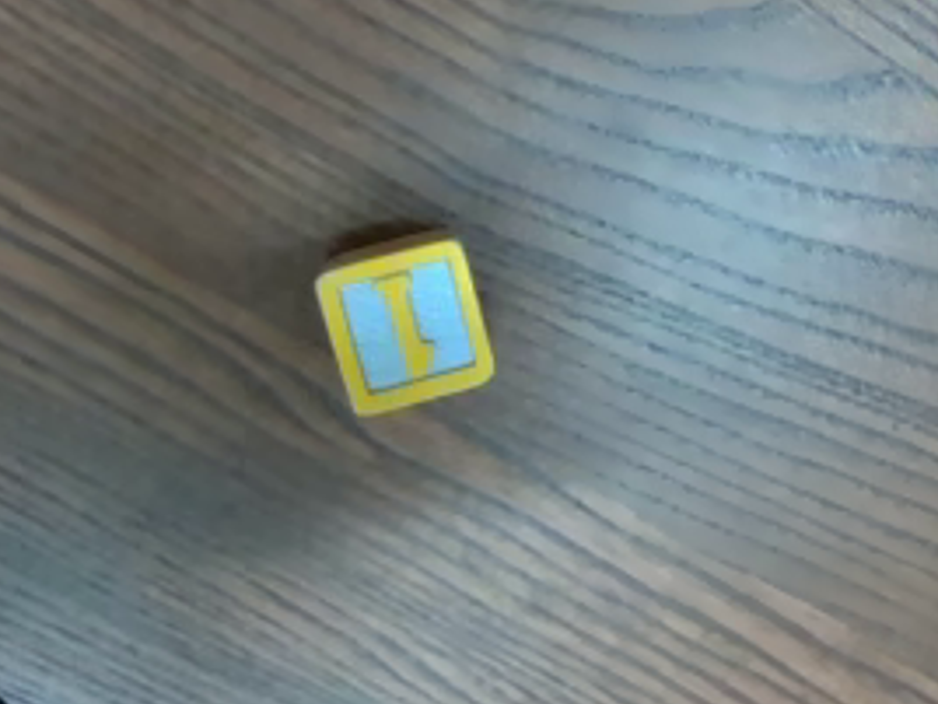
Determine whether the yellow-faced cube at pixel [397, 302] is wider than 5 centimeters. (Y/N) N
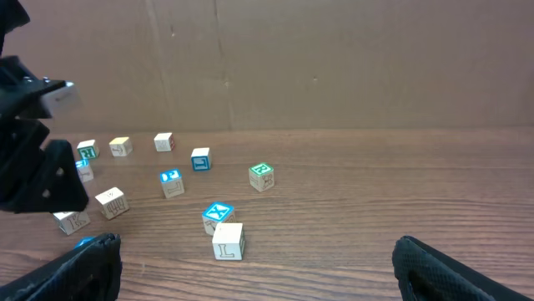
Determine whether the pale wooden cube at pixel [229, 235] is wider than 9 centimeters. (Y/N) N
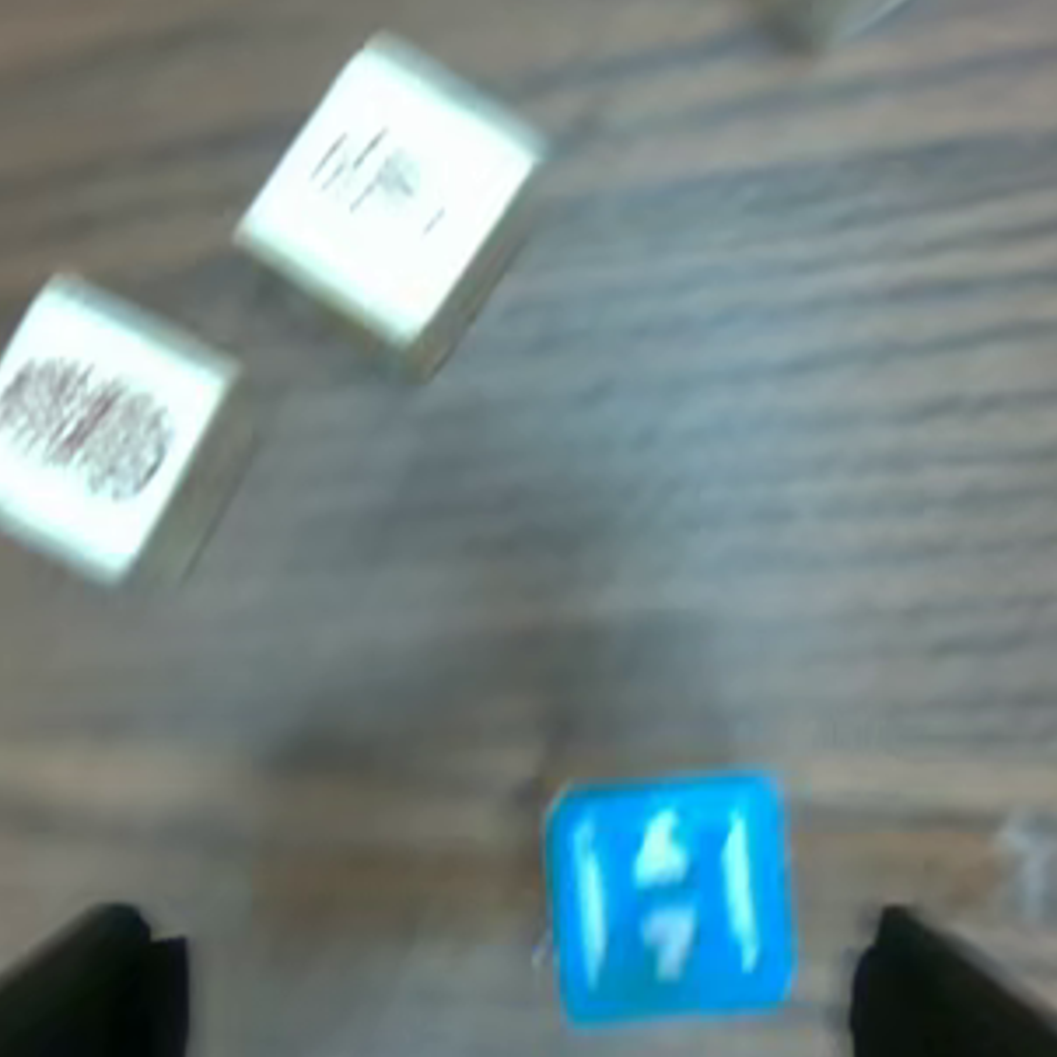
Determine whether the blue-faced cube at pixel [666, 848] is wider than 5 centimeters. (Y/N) N
